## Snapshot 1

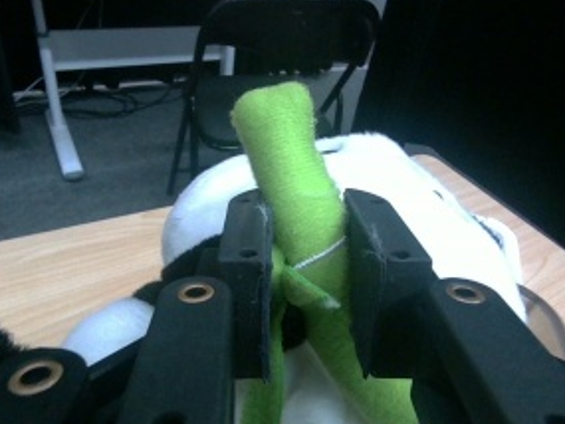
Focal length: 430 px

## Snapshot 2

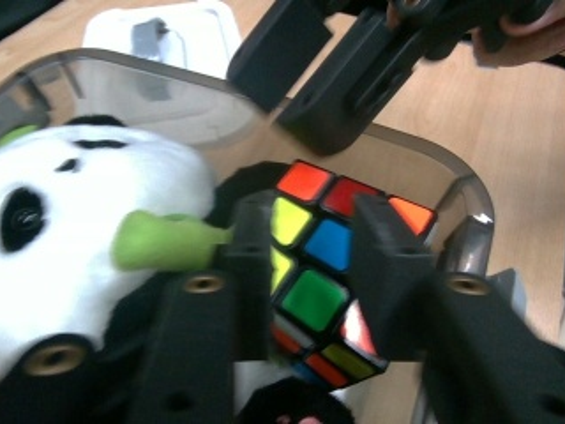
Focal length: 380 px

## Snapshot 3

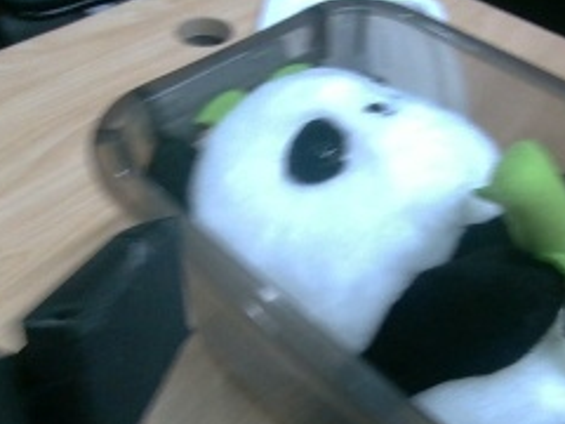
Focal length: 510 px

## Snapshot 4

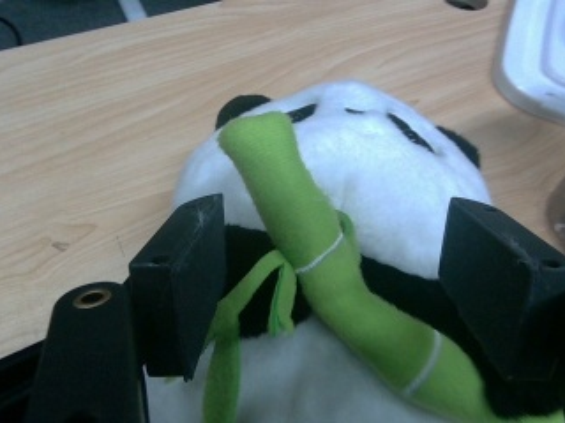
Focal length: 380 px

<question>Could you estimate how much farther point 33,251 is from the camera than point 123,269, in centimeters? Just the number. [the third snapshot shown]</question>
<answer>22.0</answer>
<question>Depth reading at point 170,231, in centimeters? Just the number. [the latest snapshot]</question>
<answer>8.4</answer>
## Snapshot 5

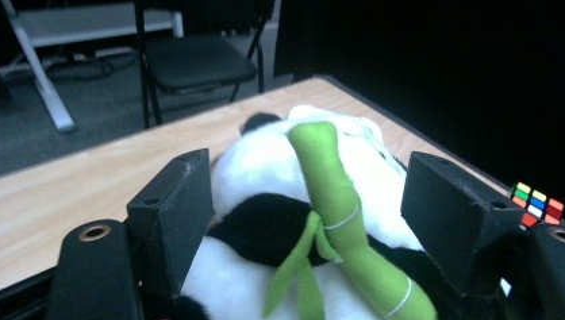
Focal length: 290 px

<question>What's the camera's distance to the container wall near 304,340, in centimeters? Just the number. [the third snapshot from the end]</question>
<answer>12.8</answer>
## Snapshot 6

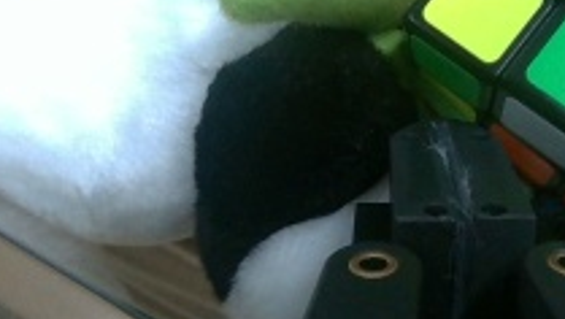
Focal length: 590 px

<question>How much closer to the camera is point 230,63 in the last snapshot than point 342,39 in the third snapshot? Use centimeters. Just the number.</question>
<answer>12.6</answer>
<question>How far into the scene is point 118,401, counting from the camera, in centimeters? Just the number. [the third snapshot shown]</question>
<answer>7.3</answer>
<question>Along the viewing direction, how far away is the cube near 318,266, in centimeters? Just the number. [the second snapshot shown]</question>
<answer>11.2</answer>
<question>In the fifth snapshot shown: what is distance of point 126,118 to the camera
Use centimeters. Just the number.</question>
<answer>147.2</answer>
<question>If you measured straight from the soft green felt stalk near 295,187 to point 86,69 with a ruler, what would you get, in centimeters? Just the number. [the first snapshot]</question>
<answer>221.0</answer>
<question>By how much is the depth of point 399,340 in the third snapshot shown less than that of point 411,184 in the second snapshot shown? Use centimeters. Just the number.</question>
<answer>2.4</answer>
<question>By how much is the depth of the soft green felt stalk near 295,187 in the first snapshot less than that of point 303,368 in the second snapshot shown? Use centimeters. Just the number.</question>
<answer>4.0</answer>
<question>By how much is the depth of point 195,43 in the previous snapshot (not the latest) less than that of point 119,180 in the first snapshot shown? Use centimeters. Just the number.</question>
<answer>37.2</answer>
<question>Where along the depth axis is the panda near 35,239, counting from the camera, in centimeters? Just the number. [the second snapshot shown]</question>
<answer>14.5</answer>
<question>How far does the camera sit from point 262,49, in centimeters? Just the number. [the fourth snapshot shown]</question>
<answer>32.6</answer>
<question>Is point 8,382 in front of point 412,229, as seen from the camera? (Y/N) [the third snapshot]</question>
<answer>Y</answer>
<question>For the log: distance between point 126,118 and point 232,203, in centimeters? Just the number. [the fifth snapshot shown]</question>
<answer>153.3</answer>
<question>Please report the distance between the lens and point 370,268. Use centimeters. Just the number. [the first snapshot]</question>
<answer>8.3</answer>
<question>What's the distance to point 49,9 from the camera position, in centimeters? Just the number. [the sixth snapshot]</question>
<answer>12.1</answer>
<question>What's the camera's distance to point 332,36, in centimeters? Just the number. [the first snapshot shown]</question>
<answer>98.0</answer>
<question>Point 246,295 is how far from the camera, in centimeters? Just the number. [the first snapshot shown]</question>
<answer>7.7</answer>
